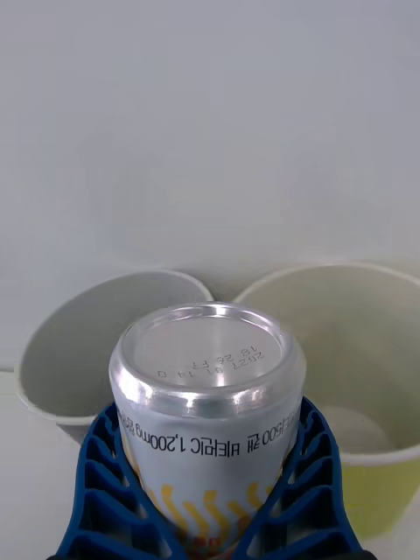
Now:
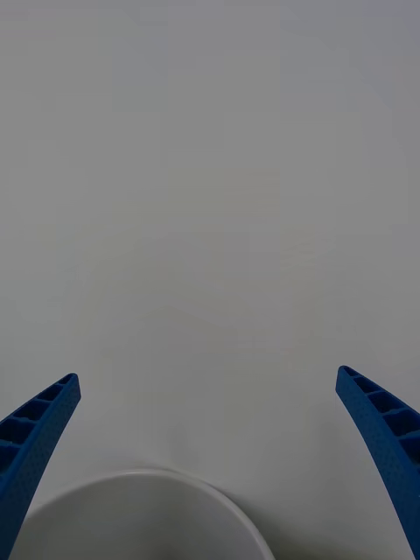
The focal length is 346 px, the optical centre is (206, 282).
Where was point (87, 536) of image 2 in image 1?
[82, 306]
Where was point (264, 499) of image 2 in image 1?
[180, 248]
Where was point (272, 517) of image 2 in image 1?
[189, 258]
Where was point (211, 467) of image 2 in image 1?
[143, 242]
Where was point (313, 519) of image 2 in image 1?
[210, 248]
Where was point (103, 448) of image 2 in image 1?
[76, 261]
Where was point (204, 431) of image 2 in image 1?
[130, 219]
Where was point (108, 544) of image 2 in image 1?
[97, 307]
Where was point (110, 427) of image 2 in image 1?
[74, 243]
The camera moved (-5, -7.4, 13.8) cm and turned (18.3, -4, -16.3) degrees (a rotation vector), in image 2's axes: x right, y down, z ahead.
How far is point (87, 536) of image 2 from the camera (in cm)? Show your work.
Same point in image 1: (82, 306)
Lens distortion: too large to triangulate
Depth by eye ~ 25.3 cm
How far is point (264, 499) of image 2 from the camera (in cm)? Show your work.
Same point in image 1: (180, 248)
Lens distortion: small
With the camera's turn undone = (180, 248) rotated by (-18.3, 4, 16.3) degrees = (199, 356)
Parallax in y = 356 - 499 = -143 px
Pixels from centre = 356 - 282 = 74 px
Depth = (focal length * move down - pixels from centre * move ahead) / parallax = (346 * (-7.4) - 74 * 13.8) / (-143) = (-2560.4 - 1021.2) / (-143) = -3581.6 / (-143) = 25.0 cm
